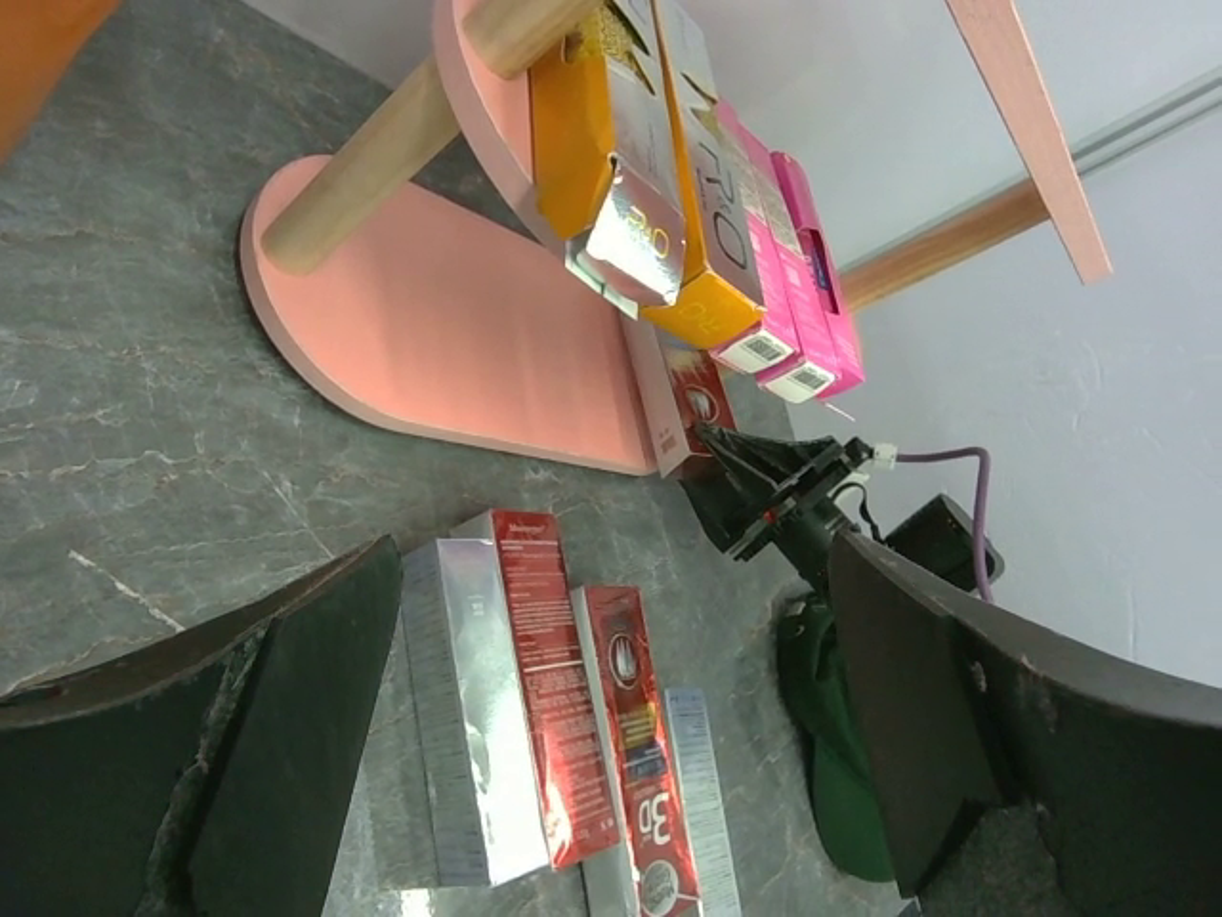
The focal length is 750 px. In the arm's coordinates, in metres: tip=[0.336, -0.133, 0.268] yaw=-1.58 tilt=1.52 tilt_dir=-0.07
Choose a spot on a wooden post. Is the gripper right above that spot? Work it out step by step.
Wooden post: pixel (413, 125)
Going straight down, the gripper lands at: (131, 762)
Error right in the image ~ -0.024 m, after correcting for the viewing angle (in raw pixels, the point is right of the landing spot)
Error up in the image ~ 0.232 m
Image right, in the arm's axes = (cos(yaw), sin(yaw)) = (cos(-1.58), sin(-1.58)) = (-0.009, -1.000)
Image up, in the arm's axes = (-sin(yaw), cos(yaw)) = (1.000, -0.009)
Move = error right * image right + error up * image up = -0.024 * (-0.009, -1.000) + 0.232 * (1.000, -0.009) = (0.232, 0.022) m
Goal = tip + move = (0.336, -0.133) + (0.232, 0.022) = (0.568, -0.111) m
Distance to move = sqrt(0.232**2 + 0.022**2) = 0.233 m
Lined up (within 0.02 m)? 0.233 >= 0.02, so no
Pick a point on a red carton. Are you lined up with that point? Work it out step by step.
Red carton: pixel (579, 812)
Going straight down, the gripper lands at: (131, 762)
Error right in the image ~ 0.211 m
Error up in the image ~ 0.005 m, after correcting for the viewing angle (in raw pixels, the point is below the landing spot)
Image right, in the arm's axes = (cos(yaw), sin(yaw)) = (cos(-1.58), sin(-1.58)) = (-0.009, -1.000)
Image up, in the arm's axes = (-sin(yaw), cos(yaw)) = (1.000, -0.009)
Move = error right * image right + error up * image up = 0.211 * (-0.009, -1.000) + 0.005 * (1.000, -0.009) = (0.003, -0.211) m
Goal = tip + move = (0.336, -0.133) + (0.003, -0.211) = (0.339, -0.344) m
Distance to move = sqrt(0.003**2 + (-0.211)**2) = 0.211 m
Lined up (within 0.02 m)? 0.211 >= 0.02, so no
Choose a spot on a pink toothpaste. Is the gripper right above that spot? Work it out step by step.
Pink toothpaste: pixel (850, 371)
Going straight down, the gripper lands at: (131, 762)
Error right in the image ~ 0.232 m
Error up in the image ~ 0.219 m
Image right, in the arm's axes = (cos(yaw), sin(yaw)) = (cos(-1.58), sin(-1.58)) = (-0.009, -1.000)
Image up, in the arm's axes = (-sin(yaw), cos(yaw)) = (1.000, -0.009)
Move = error right * image right + error up * image up = 0.232 * (-0.009, -1.000) + 0.219 * (1.000, -0.009) = (0.217, -0.234) m
Goal = tip + move = (0.336, -0.133) + (0.217, -0.234) = (0.553, -0.367) m
Distance to move = sqrt(0.217**2 + (-0.234)**2) = 0.319 m
Lined up (within 0.02 m)? 0.319 >= 0.02, so no
